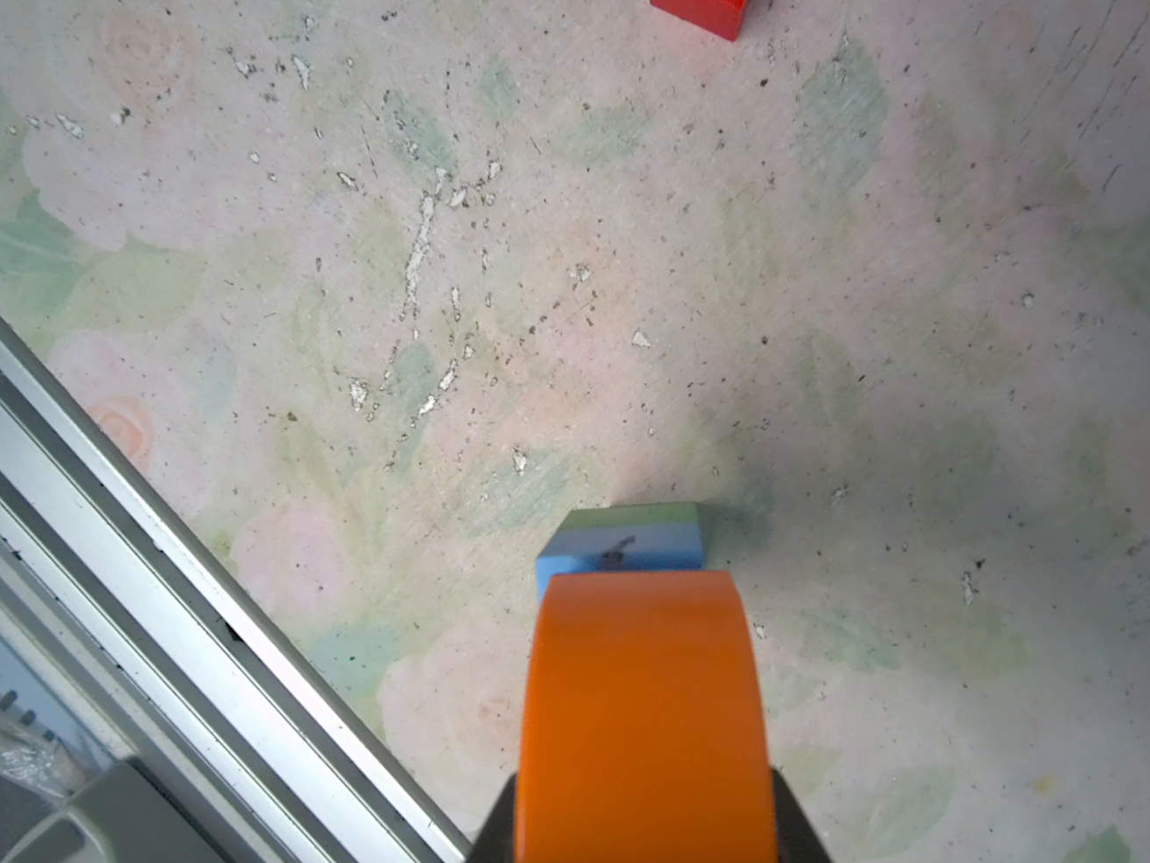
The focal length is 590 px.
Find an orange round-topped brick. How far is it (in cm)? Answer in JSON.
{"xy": [643, 824], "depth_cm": 7.2}
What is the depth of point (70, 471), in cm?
24.0
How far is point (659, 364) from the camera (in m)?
0.219
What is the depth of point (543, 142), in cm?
21.2
